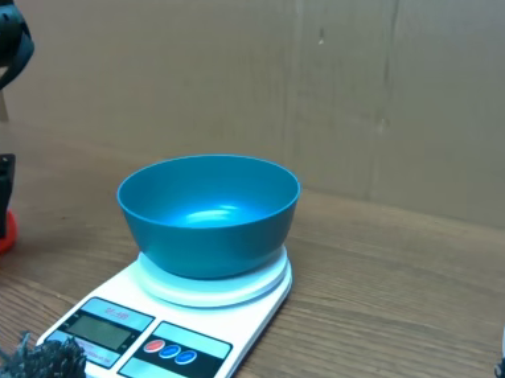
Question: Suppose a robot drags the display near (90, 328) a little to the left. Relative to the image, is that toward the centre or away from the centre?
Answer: Away from the centre

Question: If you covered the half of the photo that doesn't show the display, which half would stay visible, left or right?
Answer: Left

